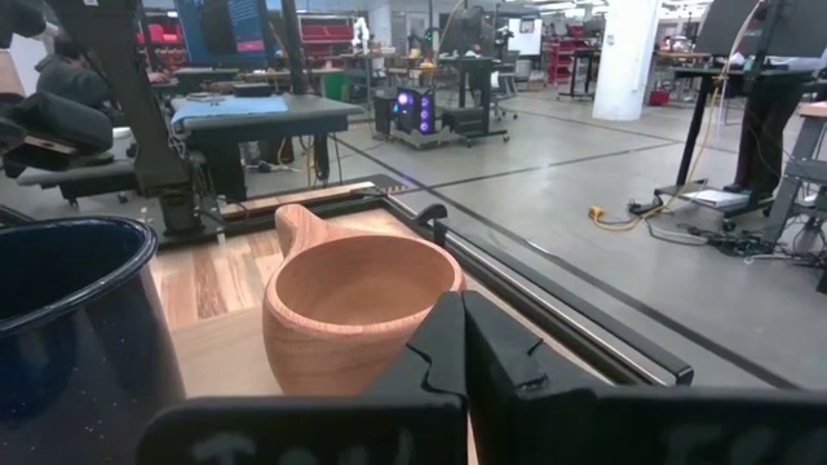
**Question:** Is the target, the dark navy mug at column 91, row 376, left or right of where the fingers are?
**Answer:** left

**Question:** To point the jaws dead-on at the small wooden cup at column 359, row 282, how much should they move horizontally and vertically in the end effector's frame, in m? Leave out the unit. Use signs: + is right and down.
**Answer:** (-0.040, 0.048)

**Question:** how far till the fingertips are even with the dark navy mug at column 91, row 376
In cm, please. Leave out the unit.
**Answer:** 2.1

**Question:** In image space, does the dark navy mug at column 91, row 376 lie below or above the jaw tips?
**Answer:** below

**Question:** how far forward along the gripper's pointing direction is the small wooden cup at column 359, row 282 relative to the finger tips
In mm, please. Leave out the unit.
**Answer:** 105

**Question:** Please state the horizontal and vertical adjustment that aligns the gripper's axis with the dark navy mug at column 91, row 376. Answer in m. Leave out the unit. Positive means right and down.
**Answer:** (-0.124, 0.042)

